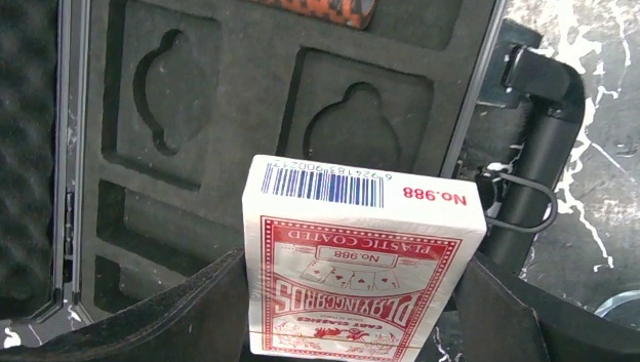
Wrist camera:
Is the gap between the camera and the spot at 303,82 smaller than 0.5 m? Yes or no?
Yes.

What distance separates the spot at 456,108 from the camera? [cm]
19.4 cm.

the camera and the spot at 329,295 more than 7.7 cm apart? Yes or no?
Yes.

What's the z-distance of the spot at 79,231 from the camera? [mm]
288 mm.

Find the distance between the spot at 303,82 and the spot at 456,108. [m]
0.077 m.

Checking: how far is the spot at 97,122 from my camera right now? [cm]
26.4 cm.

